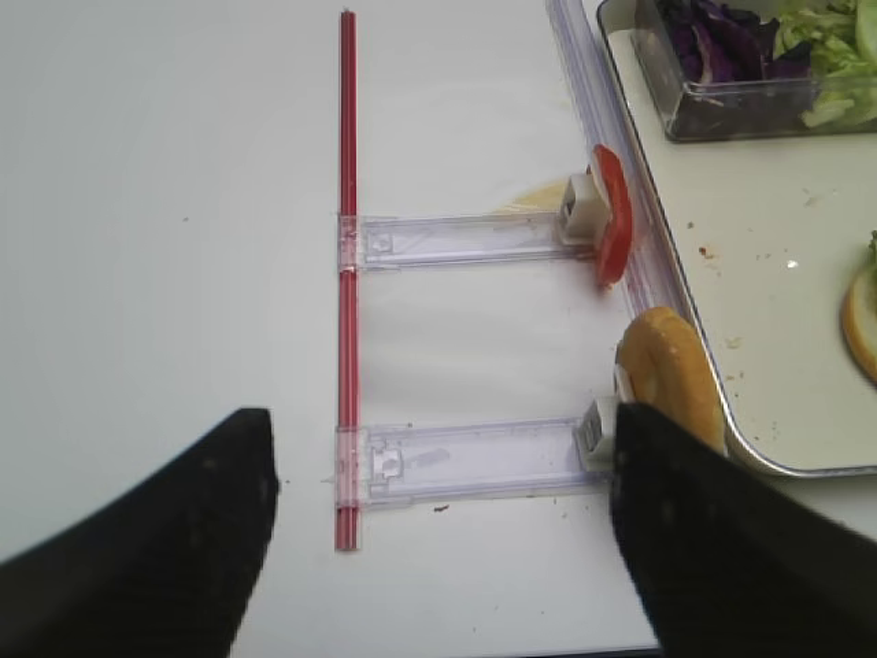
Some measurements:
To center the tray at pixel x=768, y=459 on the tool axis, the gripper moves 6.0 in to the right and 4.4 in down.
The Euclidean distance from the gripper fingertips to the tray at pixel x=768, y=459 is 9.7 in.
